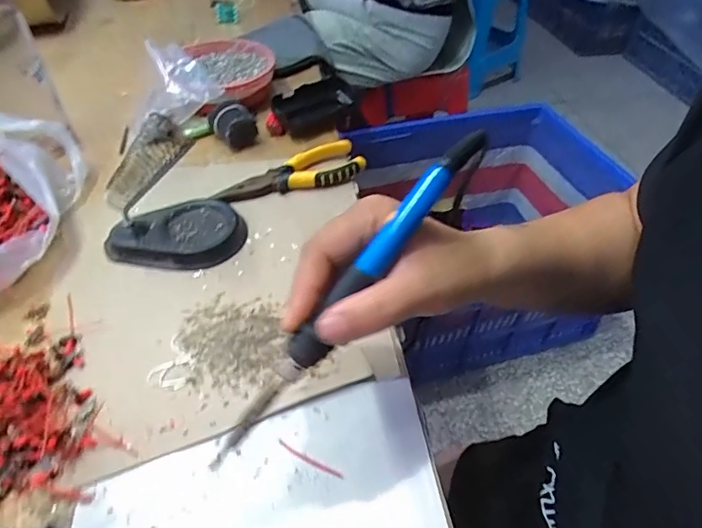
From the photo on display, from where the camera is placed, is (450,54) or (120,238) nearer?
(120,238)

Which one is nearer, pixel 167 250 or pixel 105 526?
pixel 105 526

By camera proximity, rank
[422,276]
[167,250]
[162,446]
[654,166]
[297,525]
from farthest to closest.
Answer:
[167,250] → [654,166] → [162,446] → [297,525] → [422,276]

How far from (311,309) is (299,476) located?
0.124m

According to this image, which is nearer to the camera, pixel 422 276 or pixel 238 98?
pixel 422 276

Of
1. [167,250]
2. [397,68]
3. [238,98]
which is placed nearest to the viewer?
[167,250]

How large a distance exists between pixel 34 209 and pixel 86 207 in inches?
2.07

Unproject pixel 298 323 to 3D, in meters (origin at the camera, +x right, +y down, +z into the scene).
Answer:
(-0.025, 0.028, 0.229)

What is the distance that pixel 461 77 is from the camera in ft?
4.144

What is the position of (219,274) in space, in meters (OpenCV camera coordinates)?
(-0.109, 0.009, 0.400)

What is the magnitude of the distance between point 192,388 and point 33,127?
12.68 inches

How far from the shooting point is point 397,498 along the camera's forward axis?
27.9 cm

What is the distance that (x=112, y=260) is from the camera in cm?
41.9

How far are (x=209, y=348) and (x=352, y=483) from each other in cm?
14.1

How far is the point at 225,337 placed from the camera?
357 mm

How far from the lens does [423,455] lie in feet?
0.976

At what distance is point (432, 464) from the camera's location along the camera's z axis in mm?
292

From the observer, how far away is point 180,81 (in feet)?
1.770

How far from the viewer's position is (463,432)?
1070 mm

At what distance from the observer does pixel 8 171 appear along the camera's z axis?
0.424m

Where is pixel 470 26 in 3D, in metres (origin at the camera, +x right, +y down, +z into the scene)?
(0.285, -0.566, 1.150)

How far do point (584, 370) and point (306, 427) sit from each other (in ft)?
3.446

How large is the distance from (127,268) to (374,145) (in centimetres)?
80.3
